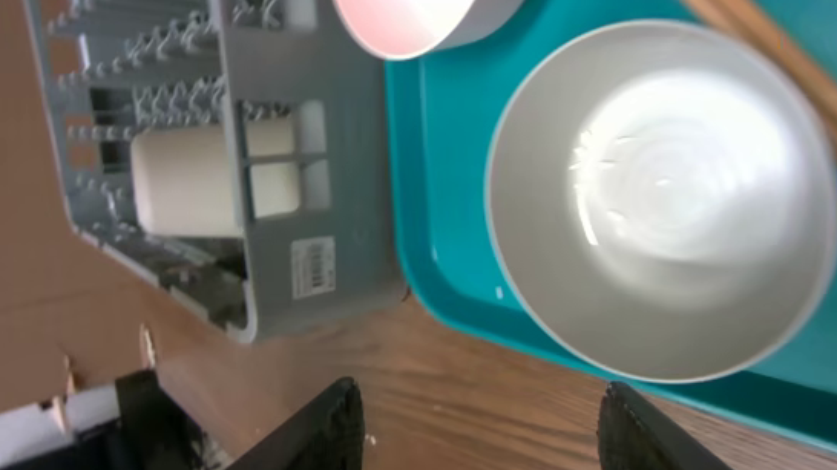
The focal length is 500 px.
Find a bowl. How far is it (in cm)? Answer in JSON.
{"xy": [664, 202], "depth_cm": 20.3}
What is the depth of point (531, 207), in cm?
21.5
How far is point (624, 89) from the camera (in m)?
0.198
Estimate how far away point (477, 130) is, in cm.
26.7
